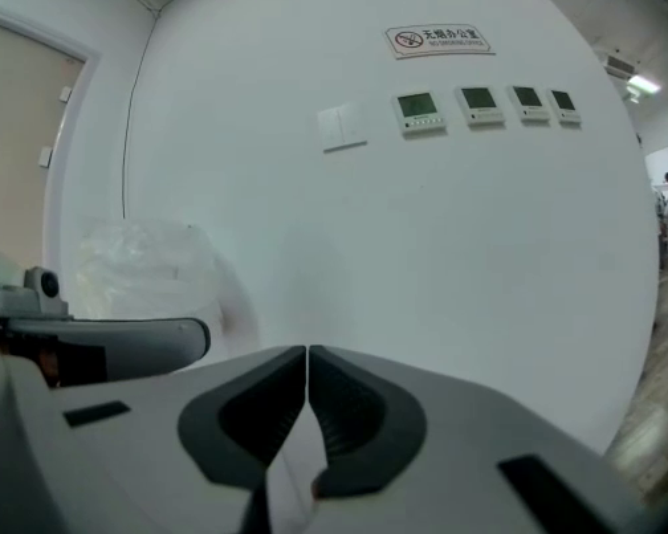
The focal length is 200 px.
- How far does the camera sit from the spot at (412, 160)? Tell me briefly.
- 33.2 cm or so.
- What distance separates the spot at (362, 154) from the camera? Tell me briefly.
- It's 34.6 cm away.
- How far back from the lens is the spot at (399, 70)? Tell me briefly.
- 31.0 cm or so.
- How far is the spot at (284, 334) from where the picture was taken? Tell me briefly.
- It's 40.7 cm away.
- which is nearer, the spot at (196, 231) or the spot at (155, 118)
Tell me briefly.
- Going with the spot at (196, 231).
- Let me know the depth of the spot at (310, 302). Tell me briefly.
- Approximately 39.0 cm.
